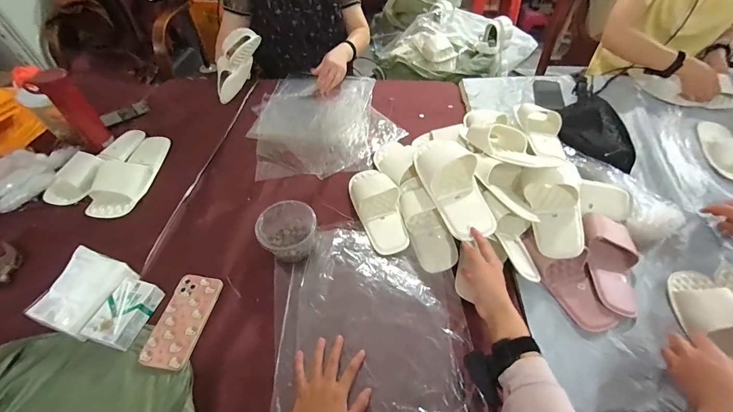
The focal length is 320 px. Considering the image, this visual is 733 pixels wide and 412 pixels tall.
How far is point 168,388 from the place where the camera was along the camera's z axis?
1.658 ft

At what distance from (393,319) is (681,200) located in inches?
26.47

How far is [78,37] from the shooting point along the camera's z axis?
1.437m

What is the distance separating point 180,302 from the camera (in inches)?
23.08

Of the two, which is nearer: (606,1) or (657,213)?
(657,213)

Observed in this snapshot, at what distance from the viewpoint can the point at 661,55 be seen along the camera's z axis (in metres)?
0.866

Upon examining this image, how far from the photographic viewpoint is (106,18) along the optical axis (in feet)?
4.744

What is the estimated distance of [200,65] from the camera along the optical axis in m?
2.119

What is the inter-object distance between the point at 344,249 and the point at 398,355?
21.9cm

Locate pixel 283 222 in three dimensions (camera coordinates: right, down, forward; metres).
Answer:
(-0.167, 0.034, 0.647)

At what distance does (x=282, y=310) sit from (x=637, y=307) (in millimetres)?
618

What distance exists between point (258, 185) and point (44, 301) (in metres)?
0.418

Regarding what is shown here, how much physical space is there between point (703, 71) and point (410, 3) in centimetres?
158.5

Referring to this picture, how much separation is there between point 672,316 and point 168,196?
3.357ft

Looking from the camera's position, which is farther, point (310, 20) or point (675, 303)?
point (310, 20)

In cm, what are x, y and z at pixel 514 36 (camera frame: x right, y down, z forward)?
(54.2, -62.2, 118.5)

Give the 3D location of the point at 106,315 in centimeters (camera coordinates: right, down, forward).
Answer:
(-44.9, 18.9, 55.8)

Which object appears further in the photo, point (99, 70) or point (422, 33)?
point (99, 70)

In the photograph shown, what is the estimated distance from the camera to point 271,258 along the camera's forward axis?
2.120ft

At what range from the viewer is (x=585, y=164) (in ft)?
2.378

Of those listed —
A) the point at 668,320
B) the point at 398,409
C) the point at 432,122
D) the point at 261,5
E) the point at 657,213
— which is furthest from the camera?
the point at 261,5

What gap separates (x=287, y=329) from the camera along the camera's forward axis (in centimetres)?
56.1

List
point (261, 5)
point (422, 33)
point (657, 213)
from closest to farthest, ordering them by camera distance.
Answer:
point (657, 213)
point (261, 5)
point (422, 33)
